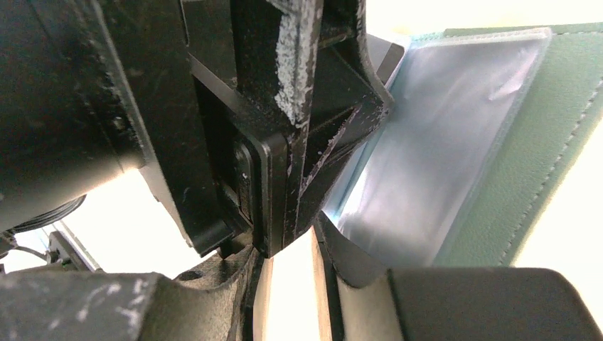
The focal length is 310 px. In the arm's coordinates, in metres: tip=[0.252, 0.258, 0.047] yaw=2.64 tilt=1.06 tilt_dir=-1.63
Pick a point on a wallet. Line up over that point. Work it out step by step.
Wallet: at (547, 136)
Spot straight below the gripper: (330, 210)
Error right in the picture: about 0.098 m
Error up in the picture: about 0.033 m
Picture right, in the arm's axes = (cos(yaw), sin(yaw)) = (cos(2.64), sin(2.64)) = (-0.877, 0.481)
Picture up, in the arm's axes = (-sin(yaw), cos(yaw)) = (-0.481, -0.877)
Move = error right * picture right + error up * picture up = 0.098 * (-0.877, 0.481) + 0.033 * (-0.481, -0.877) = (-0.102, 0.018) m
New position = tip + move = (0.252, 0.258) + (-0.102, 0.018) = (0.150, 0.276) m
Distance to move = sqrt((-0.102)^2 + 0.018^2) = 0.104 m
Lined up to begin with (within 0.02 m)? 0.104 >= 0.02, so no
